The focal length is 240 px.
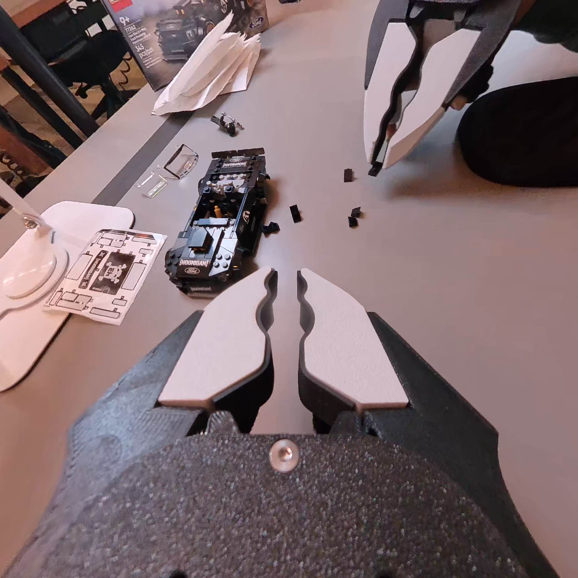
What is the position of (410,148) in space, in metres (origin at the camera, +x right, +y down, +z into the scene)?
(0.101, -0.117, 0.203)

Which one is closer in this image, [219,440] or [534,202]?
[219,440]

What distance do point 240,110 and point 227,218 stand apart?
0.248 meters

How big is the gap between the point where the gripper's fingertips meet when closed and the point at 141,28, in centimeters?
53.9

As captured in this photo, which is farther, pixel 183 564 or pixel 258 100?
pixel 258 100

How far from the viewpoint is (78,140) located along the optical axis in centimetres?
152.3

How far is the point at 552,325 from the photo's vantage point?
161mm

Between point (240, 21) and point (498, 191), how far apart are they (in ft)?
1.823

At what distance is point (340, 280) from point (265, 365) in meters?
0.148

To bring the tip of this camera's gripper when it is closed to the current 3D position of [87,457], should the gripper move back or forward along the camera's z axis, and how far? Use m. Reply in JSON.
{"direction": "back", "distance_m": 0.092}

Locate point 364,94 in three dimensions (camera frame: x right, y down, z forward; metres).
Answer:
(0.100, -0.258, 0.322)

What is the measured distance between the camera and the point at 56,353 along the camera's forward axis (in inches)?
9.19

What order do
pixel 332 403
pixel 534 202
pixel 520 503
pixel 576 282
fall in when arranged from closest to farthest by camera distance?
pixel 332 403, pixel 520 503, pixel 576 282, pixel 534 202

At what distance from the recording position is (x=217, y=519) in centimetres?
4.1

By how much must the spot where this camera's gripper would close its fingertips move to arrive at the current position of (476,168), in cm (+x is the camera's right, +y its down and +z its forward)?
(17.5, -10.3, 8.1)

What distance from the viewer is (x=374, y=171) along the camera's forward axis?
0.221 meters

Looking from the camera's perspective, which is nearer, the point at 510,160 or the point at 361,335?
the point at 361,335

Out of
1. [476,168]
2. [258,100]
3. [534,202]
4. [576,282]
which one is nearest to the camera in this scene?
[576,282]

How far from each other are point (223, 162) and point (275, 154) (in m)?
0.069

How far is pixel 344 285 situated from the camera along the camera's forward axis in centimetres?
20.5

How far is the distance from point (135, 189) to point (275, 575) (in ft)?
1.328

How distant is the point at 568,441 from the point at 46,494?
34.1 cm

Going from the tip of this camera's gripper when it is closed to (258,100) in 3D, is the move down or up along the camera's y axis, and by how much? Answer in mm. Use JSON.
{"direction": "up", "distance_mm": 279}

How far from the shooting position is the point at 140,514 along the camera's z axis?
0.135 feet

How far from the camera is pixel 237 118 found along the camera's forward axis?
1.182ft

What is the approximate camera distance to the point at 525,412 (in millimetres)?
144

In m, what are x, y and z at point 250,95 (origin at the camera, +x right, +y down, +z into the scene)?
(-0.062, -0.306, 0.385)
